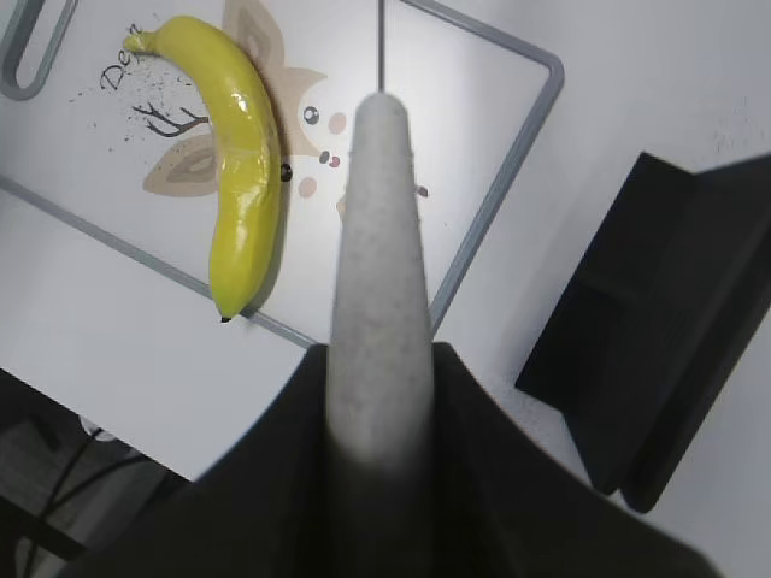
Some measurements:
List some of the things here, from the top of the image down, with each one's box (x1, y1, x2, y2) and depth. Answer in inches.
white cutting board: [0, 0, 547, 341]; 15.4 in
yellow banana: [124, 17, 281, 322]; 13.4 in
black plastic stand: [517, 154, 771, 512]; 10.8 in

